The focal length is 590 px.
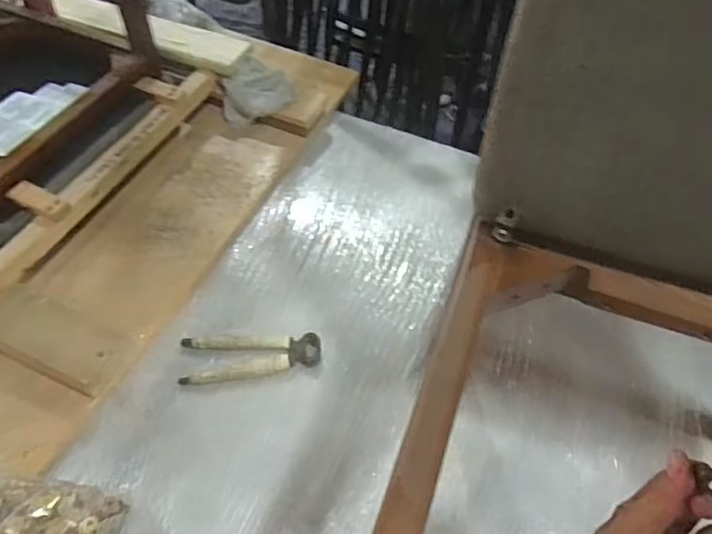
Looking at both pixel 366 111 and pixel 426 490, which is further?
pixel 366 111

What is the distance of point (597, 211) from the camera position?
0.432m

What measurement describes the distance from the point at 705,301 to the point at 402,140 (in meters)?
0.760

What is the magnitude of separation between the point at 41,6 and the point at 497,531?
47.72 inches

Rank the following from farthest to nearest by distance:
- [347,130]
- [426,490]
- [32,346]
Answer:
[347,130]
[32,346]
[426,490]

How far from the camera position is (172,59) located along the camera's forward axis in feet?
3.569

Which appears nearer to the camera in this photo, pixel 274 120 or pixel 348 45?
pixel 274 120

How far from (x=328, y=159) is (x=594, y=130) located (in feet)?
2.512

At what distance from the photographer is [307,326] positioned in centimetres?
88.5

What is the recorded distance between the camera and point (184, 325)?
86.8cm

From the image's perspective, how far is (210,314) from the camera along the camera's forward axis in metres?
0.882

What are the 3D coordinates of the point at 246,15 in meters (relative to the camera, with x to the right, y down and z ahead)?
(-0.492, -1.130, 2.658)

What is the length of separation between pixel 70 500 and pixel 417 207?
672mm

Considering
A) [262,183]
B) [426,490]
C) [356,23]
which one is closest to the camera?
[426,490]

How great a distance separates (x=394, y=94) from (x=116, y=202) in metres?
0.806

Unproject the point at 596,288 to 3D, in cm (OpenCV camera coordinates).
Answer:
(19.2, 1.7, 45.9)

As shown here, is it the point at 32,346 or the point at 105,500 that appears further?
the point at 32,346

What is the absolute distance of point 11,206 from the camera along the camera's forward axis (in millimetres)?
887

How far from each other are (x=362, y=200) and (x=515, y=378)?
414 millimetres

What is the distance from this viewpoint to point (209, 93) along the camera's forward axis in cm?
111.3

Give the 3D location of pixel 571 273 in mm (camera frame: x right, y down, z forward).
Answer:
(177, 5, 472)

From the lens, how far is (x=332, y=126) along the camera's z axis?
3.833ft

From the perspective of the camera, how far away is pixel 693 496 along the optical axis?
0.342 metres
